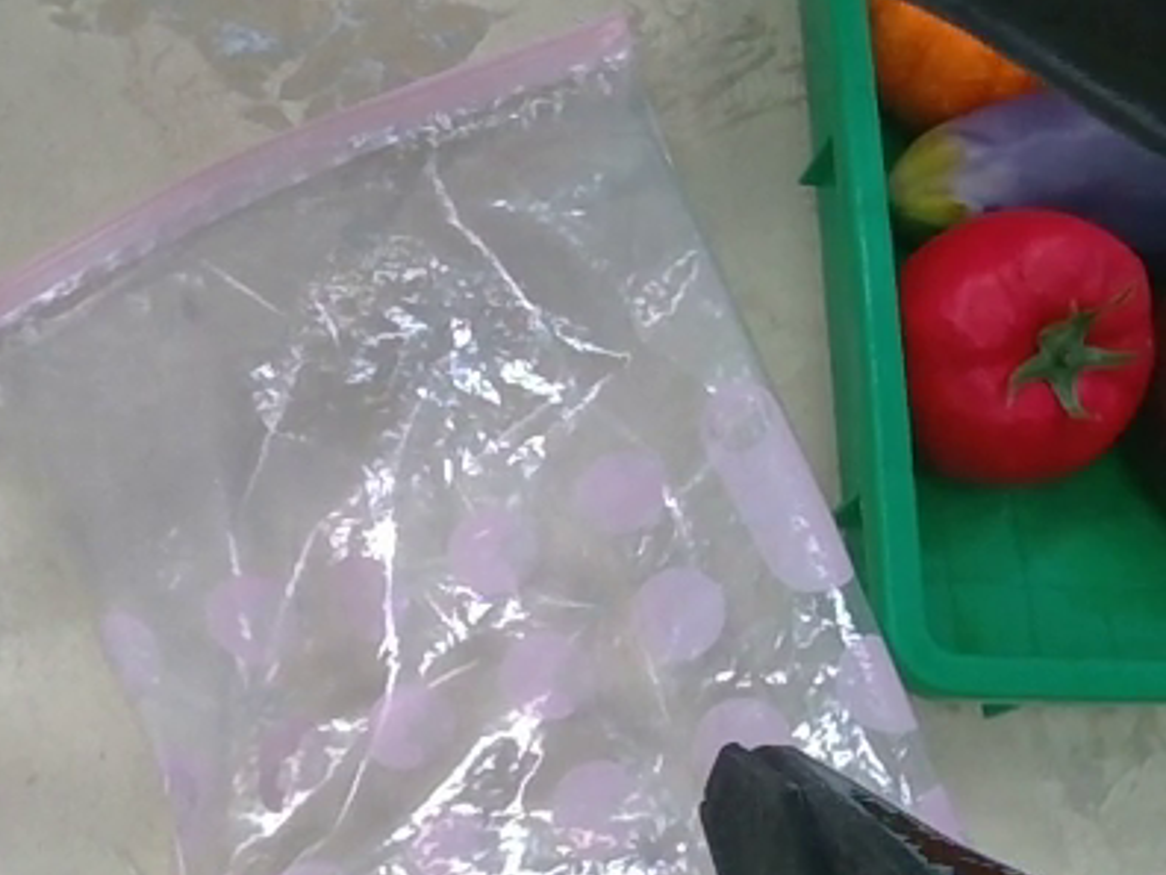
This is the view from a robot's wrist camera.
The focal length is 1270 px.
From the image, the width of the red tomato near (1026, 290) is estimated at 7.1 cm.
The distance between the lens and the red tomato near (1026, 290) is 35.6 cm.
